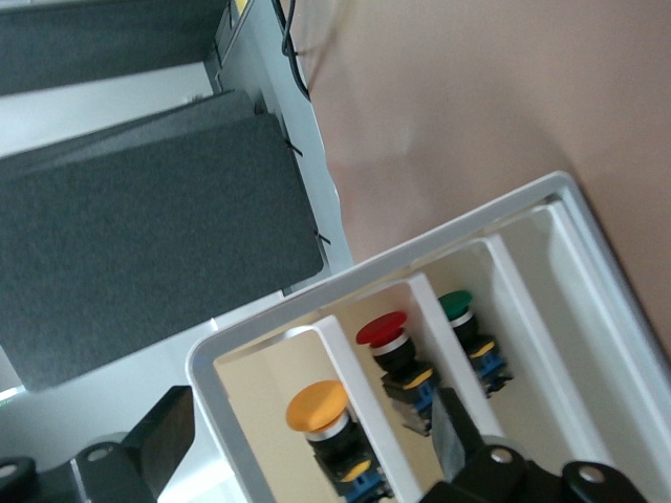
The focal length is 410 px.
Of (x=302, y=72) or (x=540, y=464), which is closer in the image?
(x=540, y=464)

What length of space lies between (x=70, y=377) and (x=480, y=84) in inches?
105.41

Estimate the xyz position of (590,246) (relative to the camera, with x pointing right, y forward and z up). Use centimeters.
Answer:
(18.3, 29.3, 0.7)

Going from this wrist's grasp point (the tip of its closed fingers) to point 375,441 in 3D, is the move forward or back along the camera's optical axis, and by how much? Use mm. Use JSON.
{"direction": "forward", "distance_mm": 41}

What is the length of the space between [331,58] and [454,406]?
51.5cm

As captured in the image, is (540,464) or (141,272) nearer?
(540,464)

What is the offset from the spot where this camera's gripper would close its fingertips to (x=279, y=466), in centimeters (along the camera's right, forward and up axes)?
(-2.3, 6.4, -5.7)

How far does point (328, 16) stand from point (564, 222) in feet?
1.31

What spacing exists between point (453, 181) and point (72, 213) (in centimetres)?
239.7

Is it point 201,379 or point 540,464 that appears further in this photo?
point 540,464

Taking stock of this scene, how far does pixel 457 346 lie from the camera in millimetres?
245

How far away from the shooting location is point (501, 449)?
10.7 cm

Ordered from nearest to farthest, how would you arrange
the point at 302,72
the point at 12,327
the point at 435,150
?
the point at 435,150, the point at 302,72, the point at 12,327

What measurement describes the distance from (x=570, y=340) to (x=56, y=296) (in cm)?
257.3

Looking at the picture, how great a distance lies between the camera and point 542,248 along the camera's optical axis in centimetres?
31.7

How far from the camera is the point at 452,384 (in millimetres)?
250

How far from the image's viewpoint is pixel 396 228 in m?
0.55

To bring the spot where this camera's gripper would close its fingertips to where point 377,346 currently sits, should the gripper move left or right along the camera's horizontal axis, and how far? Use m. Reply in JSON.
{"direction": "right", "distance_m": 0.037}

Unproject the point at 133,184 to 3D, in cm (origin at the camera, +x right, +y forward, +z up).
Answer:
(-119.0, 234.4, 41.3)

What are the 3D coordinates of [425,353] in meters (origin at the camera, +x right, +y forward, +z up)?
(0.058, 0.272, -0.065)

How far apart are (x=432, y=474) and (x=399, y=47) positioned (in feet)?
1.29

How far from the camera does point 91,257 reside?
2.27 m

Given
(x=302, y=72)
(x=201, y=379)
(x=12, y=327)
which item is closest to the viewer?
(x=201, y=379)

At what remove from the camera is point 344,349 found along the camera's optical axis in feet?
0.69

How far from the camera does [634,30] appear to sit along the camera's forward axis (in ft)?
0.78

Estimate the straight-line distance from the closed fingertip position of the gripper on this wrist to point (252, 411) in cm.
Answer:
7.8

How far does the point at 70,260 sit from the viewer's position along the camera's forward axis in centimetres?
223.2
